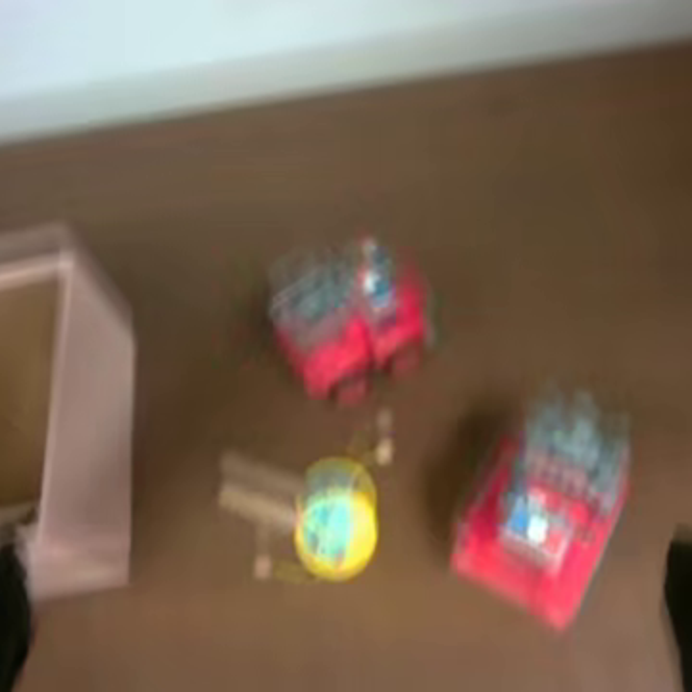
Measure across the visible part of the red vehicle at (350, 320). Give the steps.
True size ≈ 10.0 cm
Edges: (281, 343), (427, 295)
Size in the image = sqrt((427 - 281)^2 + (343 - 295)^2) = 154 px
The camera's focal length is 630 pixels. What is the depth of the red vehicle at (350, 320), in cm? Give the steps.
Distance = focal length * true size / size in the image = 630 * 10.0 / 154 = 40.9 cm
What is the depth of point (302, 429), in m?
0.422
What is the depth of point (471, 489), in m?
0.385
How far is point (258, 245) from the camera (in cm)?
51.3
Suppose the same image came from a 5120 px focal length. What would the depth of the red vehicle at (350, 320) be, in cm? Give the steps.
Distance = focal length * true size / size in the image = 5120 * 10.0 / 154 = 332.5 cm
